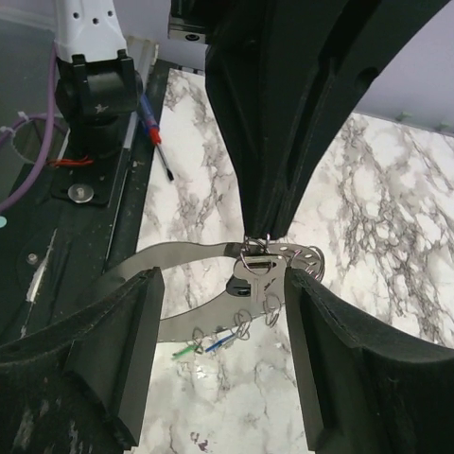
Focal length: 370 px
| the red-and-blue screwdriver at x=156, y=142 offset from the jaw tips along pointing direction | 14.5 inches |
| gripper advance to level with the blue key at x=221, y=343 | 3.4 inches |
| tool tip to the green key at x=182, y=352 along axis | 2.8 inches |
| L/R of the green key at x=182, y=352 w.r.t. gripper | left |
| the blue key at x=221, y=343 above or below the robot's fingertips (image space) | below |
